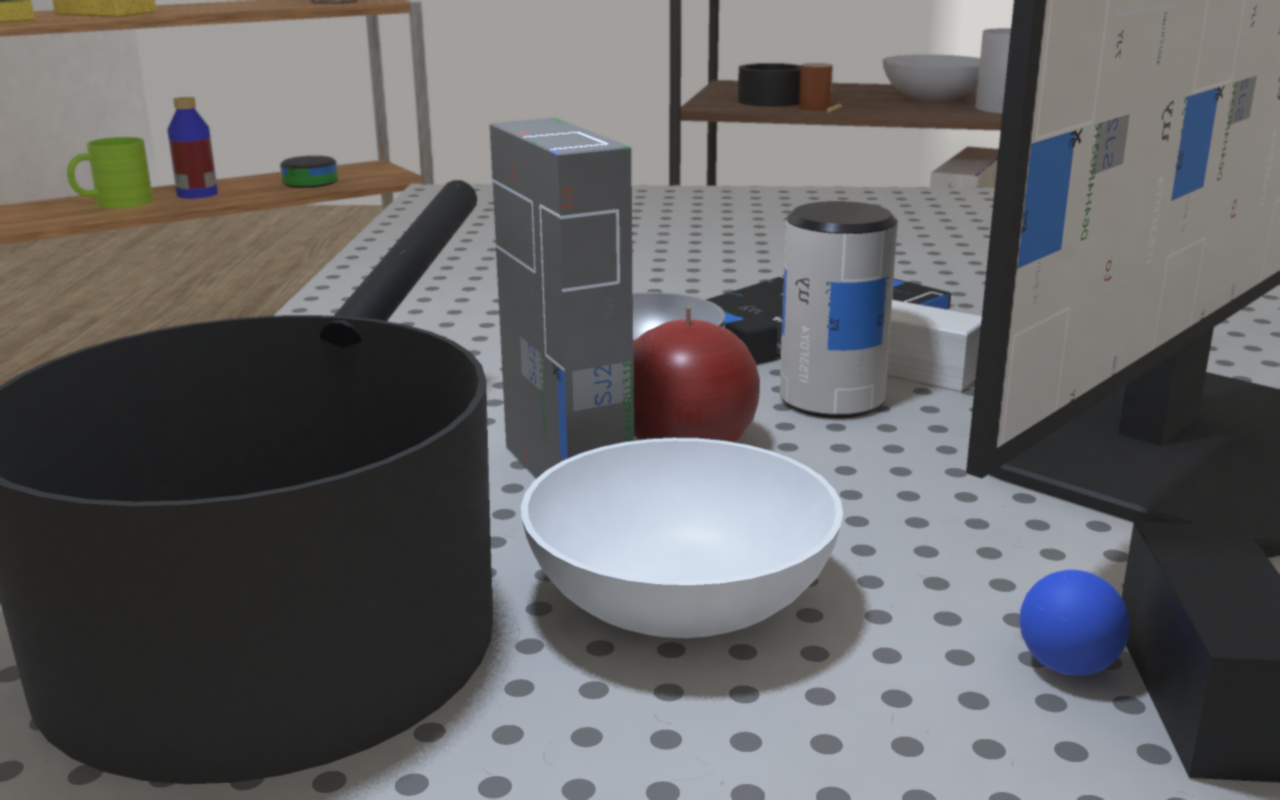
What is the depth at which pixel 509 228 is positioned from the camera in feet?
2.16

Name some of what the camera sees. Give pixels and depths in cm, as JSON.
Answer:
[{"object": "bowl", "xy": [681, 533], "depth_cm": 61.2}, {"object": "can", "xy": [837, 307], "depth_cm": 73.6}]

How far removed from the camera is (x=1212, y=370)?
2.755 ft

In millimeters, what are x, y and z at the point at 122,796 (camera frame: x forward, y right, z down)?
(450, -186, 143)

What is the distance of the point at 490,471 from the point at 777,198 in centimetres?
70.5

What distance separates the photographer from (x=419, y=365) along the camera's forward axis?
0.58 metres

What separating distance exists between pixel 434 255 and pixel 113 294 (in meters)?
3.84

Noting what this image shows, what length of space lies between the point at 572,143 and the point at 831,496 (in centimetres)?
20.9

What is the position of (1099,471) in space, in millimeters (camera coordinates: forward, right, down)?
(672, 247, 38)

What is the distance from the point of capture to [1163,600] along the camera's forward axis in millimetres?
487

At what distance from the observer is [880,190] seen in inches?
53.13

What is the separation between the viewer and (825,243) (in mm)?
724

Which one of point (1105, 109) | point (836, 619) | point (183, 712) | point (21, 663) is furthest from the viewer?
point (836, 619)

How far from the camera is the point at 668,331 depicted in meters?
0.69

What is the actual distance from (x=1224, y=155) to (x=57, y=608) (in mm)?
568

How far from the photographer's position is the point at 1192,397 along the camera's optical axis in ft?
2.37

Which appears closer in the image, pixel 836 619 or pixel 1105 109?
pixel 1105 109

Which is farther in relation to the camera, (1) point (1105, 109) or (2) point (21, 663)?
(1) point (1105, 109)
